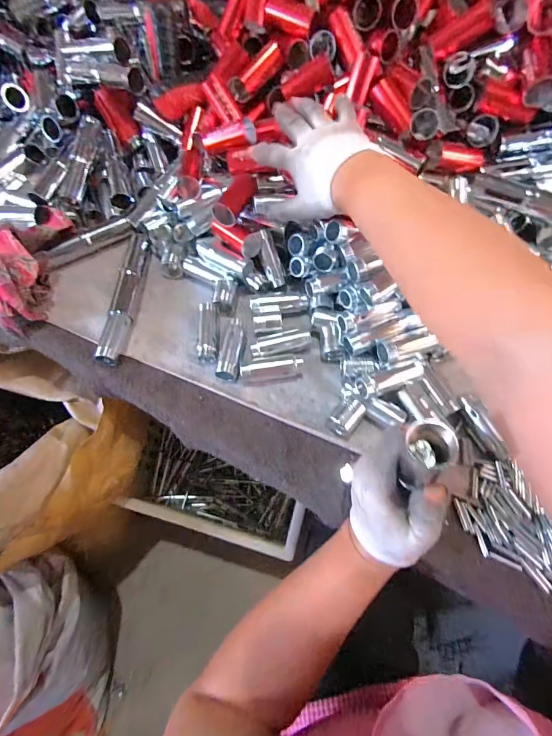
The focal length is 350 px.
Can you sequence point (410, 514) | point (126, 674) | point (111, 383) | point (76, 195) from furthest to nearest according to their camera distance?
1. point (126, 674)
2. point (76, 195)
3. point (111, 383)
4. point (410, 514)

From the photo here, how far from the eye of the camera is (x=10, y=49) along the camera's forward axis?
1.836 ft

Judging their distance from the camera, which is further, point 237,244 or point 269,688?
point 237,244

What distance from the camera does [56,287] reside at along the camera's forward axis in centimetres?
44.8

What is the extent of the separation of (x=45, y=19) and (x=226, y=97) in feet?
1.366

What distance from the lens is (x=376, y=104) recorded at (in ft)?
1.373

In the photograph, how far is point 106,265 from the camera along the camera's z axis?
488 mm

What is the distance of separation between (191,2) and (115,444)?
642 millimetres

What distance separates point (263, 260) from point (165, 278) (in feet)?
0.438

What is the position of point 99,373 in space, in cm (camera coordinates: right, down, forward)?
(-20.5, 0.6, 40.9)

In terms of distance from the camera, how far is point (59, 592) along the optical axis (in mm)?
616

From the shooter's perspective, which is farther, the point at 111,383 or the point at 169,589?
the point at 169,589

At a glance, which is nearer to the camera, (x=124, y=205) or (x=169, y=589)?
(x=124, y=205)

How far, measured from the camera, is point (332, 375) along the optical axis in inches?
15.56

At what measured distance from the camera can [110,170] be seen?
489 mm

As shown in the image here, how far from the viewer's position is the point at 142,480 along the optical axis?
70.8cm

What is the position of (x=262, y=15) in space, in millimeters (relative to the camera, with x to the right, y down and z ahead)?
(-17, -441, 442)

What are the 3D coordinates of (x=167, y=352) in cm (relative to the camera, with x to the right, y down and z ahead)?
(-12.8, -1.8, 41.4)

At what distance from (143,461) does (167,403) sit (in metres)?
0.397

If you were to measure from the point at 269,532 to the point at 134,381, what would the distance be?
19.81 inches

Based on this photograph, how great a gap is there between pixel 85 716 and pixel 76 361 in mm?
774

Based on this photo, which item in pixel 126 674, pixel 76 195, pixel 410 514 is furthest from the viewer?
pixel 126 674

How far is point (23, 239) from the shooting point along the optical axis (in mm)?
421
